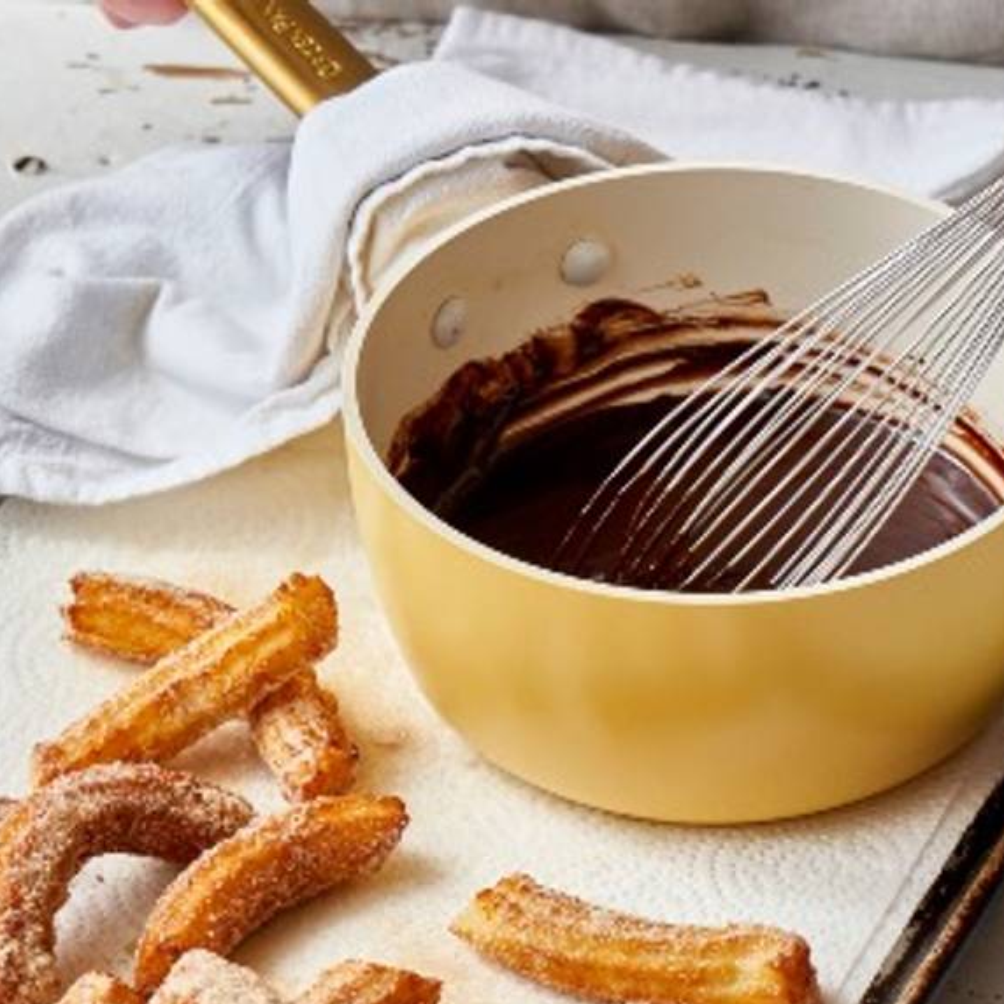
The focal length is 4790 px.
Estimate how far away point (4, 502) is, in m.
1.18
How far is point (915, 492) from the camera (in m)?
1.09
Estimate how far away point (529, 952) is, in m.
1.02
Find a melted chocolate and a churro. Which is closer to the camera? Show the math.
Melted chocolate: at (604, 404), depth ≈ 114.3 cm
Churro: at (641, 955), depth ≈ 101.1 cm
Comparison: 101.1 < 114.3
Closer: churro
